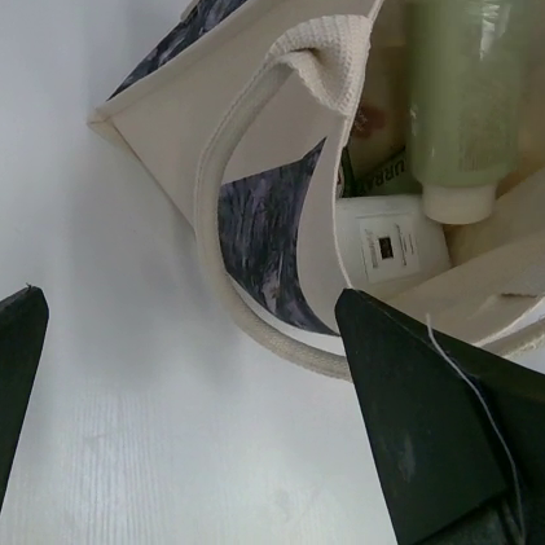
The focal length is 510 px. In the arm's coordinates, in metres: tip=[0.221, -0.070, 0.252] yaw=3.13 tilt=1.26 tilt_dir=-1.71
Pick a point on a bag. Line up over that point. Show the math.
Bag: pixel (300, 69)
Spot straight below the gripper: (73, 379)
Offset right in the image ≈ 0.034 m
Offset up in the image ≈ 0.085 m
Image right, in the arm's axes = (cos(yaw), sin(yaw)) = (cos(3.13), sin(3.13)) = (-1.000, 0.012)
Image up, in the arm's axes = (-sin(yaw), cos(yaw)) = (-0.012, -1.000)
Move = offset right × image right + offset up × image up = 0.034 × (-1.000, 0.012) + 0.085 × (-0.012, -1.000) = (-0.035, -0.085) m
Goal = tip + move = (0.221, -0.070) + (-0.035, -0.085) = (0.186, -0.155) m
Distance to move = √((-0.035)² + (-0.085)²) = 0.092 m
Lined up before the move (within 0.02 m)? 0.092 ≥ 0.02, so no
